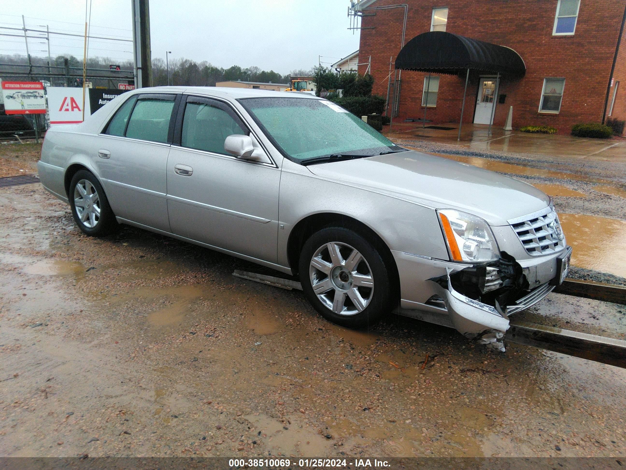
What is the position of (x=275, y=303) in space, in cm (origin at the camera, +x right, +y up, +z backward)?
(-31, -57, -393)

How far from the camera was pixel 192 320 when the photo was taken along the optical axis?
3600 mm

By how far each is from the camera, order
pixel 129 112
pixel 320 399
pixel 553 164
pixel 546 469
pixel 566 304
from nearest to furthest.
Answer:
pixel 546 469
pixel 320 399
pixel 566 304
pixel 129 112
pixel 553 164

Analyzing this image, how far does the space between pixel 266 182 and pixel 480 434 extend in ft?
7.32

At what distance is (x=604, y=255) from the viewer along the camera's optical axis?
510cm

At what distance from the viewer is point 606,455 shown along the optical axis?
2.32m

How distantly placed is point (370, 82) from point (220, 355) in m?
22.6

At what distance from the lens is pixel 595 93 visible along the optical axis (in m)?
20.1

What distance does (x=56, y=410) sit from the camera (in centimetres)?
258

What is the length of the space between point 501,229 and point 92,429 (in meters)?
2.57

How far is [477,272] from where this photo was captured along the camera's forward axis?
9.14 ft

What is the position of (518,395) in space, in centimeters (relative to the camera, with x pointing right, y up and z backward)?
(121, -95, -279)

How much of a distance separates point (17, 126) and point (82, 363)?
13.0 meters

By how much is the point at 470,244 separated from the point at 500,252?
0.19 metres

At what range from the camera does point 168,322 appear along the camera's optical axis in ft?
11.7

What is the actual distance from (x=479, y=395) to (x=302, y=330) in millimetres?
1287

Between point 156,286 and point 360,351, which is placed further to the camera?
point 156,286

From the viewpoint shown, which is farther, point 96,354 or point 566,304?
point 566,304

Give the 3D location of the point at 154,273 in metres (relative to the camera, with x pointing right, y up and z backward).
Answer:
(-1.50, -0.37, -4.48)

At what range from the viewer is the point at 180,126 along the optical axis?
431 centimetres

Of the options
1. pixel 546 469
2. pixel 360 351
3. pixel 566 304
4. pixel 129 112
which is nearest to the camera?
pixel 546 469

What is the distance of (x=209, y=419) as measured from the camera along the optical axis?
8.27 feet

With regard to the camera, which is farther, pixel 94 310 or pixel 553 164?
pixel 553 164
